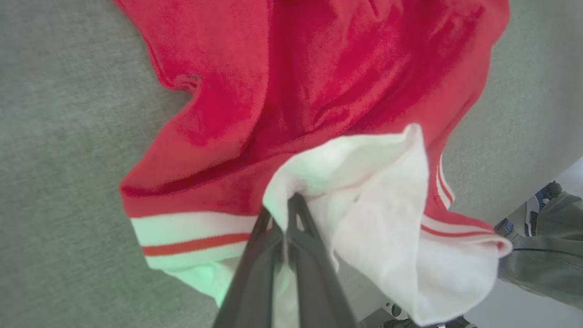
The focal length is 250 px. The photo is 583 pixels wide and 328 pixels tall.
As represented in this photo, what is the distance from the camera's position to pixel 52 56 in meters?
0.09

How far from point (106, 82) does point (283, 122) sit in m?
0.08

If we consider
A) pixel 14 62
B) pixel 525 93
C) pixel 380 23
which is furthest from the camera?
pixel 525 93

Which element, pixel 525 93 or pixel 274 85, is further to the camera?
pixel 525 93

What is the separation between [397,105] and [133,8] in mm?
126

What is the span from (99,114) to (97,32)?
0.108 ft

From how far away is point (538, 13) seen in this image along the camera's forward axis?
0.20 metres

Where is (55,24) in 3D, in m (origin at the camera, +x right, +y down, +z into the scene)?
(-0.091, -0.054, 0.090)

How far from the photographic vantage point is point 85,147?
0.10 metres

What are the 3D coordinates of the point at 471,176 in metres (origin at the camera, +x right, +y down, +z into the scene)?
(0.142, 0.010, 0.197)

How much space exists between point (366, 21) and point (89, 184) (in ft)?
0.48

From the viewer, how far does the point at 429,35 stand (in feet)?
0.44

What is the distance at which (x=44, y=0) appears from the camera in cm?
8.7

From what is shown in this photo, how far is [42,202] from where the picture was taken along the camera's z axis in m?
0.10

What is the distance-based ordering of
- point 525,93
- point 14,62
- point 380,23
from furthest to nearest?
point 525,93 > point 380,23 > point 14,62

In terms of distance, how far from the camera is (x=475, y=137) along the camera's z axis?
0.19 metres

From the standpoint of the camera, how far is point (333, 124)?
0.12 meters

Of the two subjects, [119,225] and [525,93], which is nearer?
[119,225]

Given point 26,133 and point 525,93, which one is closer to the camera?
point 26,133

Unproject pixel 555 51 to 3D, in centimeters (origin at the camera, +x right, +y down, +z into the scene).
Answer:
(24.7, -10.6, 22.1)

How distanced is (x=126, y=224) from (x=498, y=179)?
0.905ft

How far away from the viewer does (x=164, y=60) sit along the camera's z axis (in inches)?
3.91

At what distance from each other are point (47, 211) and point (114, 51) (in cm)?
7.1
